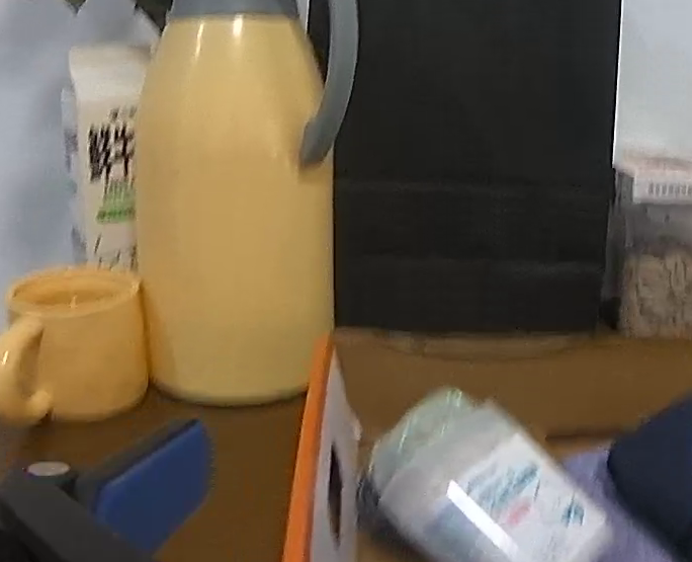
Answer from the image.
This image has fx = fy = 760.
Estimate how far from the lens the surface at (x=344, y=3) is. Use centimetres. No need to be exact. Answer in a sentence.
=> The camera is separated from the surface at (x=344, y=3) by 42 cm.
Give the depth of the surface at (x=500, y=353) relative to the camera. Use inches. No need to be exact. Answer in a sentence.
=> The camera sees the surface at (x=500, y=353) at a depth of 17 in.
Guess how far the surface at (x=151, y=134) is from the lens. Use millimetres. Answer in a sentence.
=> Looking through the camera, the surface at (x=151, y=134) is about 468 mm away.
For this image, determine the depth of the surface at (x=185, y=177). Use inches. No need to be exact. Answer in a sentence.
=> In camera coordinates, the surface at (x=185, y=177) has a depth of 18 in.
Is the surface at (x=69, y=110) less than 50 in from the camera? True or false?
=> true
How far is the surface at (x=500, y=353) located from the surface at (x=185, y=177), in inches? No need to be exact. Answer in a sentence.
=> The direct distance between the surface at (x=500, y=353) and the surface at (x=185, y=177) works out to 9 in.
